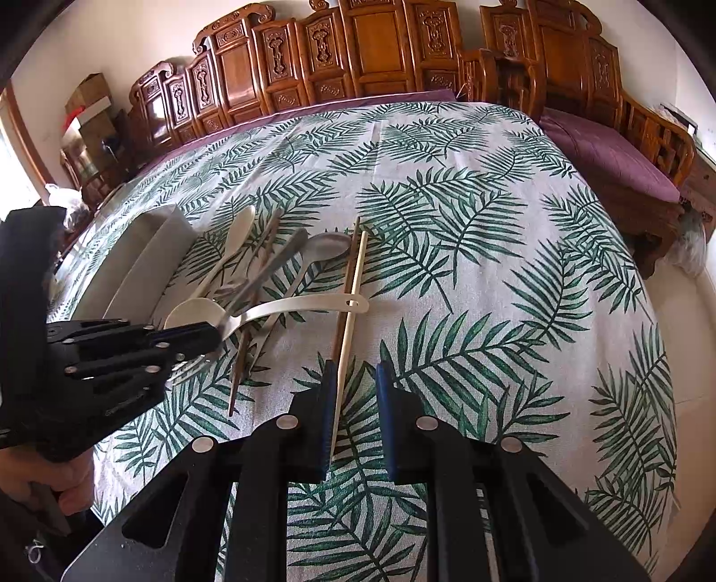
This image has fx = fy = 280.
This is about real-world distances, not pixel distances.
distance from point (x=250, y=83) to point (x=579, y=383) is roughly 155.2 cm
In the comparison between point (x=402, y=501) and point (x=565, y=310), the closer to the camera is point (x=402, y=501).
From the viewpoint of this photo, point (x=377, y=455) is 14.3 cm away.
Point (x=194, y=220) appears at a camera distance of 34.2 cm.
Seen from the camera, point (x=250, y=83) lies at a depth of 96.4 cm.
The distance between the lens and point (x=579, y=383) is 13.6 cm.
The depth at point (x=154, y=138) is 122.9 cm.
